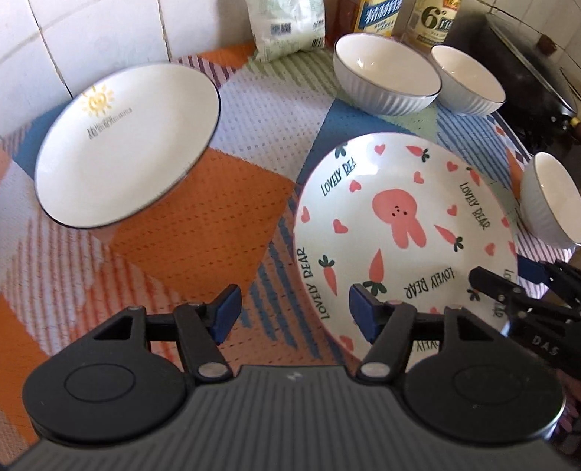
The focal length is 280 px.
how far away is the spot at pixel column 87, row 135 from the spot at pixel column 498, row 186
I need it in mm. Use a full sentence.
A straight line from the spot at pixel column 498, row 186 to the spot at pixel column 87, row 135 would be 464 mm long.
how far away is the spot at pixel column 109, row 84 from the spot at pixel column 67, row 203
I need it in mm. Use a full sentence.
A straight line from the spot at pixel column 67, row 203 to the spot at pixel column 109, row 84 would be 150 mm long.
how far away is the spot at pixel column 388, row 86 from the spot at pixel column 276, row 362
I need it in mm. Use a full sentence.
A straight line from the spot at pixel column 276, row 362 to the spot at pixel column 388, row 86 would be 293 mm long.
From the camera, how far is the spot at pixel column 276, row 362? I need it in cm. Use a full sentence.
Looking through the camera, the spot at pixel column 276, row 362 is about 17.4 cm away.
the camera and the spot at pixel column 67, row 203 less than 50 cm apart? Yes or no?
yes
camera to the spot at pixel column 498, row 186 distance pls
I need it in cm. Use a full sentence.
Measured from the camera, the spot at pixel column 498, row 186 is 25.2 cm away.
